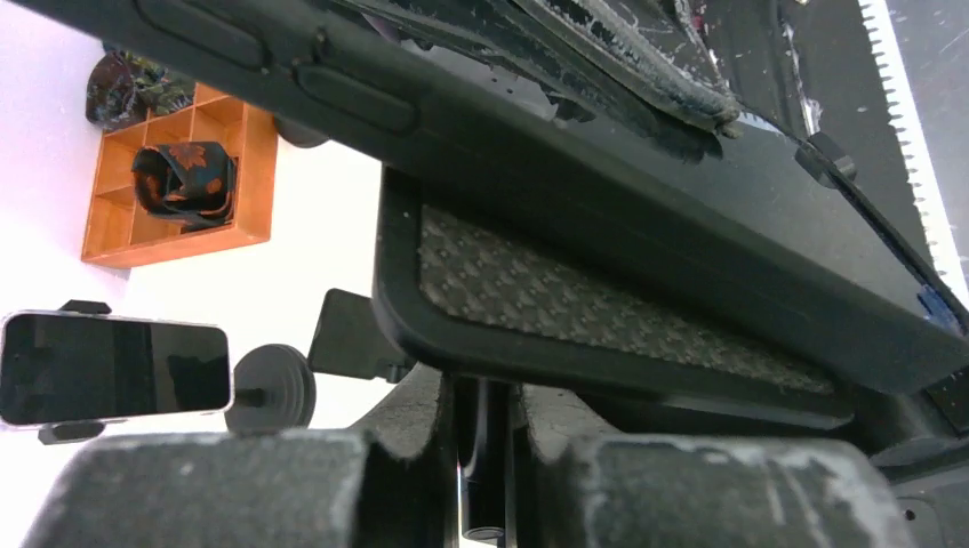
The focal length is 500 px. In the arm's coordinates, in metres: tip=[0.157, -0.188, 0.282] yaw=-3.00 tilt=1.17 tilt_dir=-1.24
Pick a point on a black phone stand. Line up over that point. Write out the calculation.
Black phone stand: at (72, 433)
Going straight down, the gripper lands at: (627, 374)
Offset right in the picture ≈ -0.316 m
Offset up in the picture ≈ -0.039 m
Picture right, in the arm's axes = (cos(yaw), sin(yaw)) = (cos(-3.00), sin(-3.00)) = (-0.990, -0.141)
Picture up, in the arm's axes = (-sin(yaw), cos(yaw)) = (0.141, -0.990)
Move = offset right × picture right + offset up × picture up = -0.316 × (-0.990, -0.141) + (-0.039) × (0.141, -0.990) = (0.307, 0.083) m
Goal = tip + move = (0.157, -0.188) + (0.307, 0.083) = (0.464, -0.105) m
Length of the move = √(0.307² + 0.083²) = 0.318 m
Lined up before the move (within 0.02 m)? 0.318 ≥ 0.02, so no
